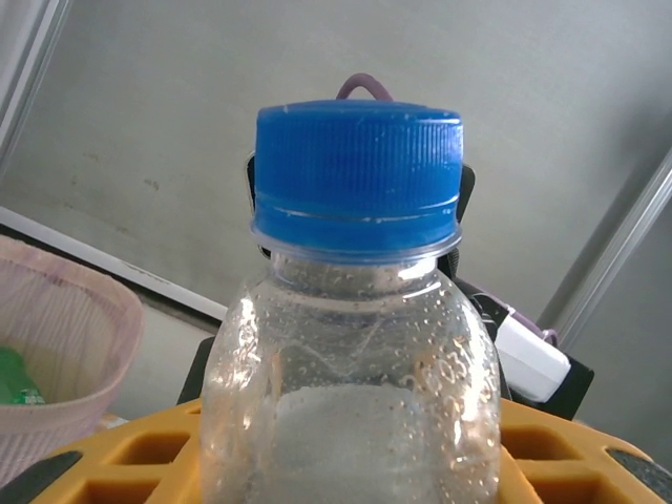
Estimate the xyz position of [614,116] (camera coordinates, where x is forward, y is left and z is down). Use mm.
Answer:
(749, -519, -249)

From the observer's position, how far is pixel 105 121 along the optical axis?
68.9 cm

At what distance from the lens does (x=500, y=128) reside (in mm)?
740

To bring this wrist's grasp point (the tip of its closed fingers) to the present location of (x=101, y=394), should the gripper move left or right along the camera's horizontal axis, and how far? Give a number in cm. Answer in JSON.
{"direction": "left", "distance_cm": 17.1}

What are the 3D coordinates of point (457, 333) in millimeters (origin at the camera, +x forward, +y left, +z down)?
(67, -20, 13)

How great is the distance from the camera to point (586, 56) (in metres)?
0.721

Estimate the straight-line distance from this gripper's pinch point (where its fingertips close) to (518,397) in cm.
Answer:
36.2

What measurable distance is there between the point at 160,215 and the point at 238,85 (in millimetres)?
266

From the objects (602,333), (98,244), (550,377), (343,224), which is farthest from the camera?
(602,333)

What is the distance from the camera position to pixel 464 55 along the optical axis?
707 millimetres

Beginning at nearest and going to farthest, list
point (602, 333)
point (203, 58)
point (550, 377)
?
point (550, 377) < point (203, 58) < point (602, 333)

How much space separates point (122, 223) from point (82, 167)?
11.2cm

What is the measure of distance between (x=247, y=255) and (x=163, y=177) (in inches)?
7.87

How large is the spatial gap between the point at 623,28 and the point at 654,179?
0.276 m

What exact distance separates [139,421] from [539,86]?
2.741 feet

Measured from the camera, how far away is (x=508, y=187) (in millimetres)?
766

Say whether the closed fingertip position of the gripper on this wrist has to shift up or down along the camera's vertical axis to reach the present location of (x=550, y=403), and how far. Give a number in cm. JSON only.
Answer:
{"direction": "down", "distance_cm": 11.2}

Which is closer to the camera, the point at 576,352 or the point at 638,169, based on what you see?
the point at 638,169

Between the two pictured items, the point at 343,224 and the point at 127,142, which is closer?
the point at 343,224

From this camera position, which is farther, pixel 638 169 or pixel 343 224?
pixel 638 169

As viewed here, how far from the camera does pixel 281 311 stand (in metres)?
0.068

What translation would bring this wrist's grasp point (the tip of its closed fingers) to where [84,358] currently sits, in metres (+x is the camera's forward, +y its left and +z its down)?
(0.368, 0.280, 0.085)

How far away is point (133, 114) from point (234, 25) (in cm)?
22.4

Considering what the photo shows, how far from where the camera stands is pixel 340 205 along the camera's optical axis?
2.43 inches

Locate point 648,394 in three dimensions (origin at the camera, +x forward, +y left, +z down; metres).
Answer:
(0.884, -0.684, 0.307)

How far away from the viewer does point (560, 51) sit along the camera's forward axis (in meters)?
0.717

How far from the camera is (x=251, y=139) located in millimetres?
717
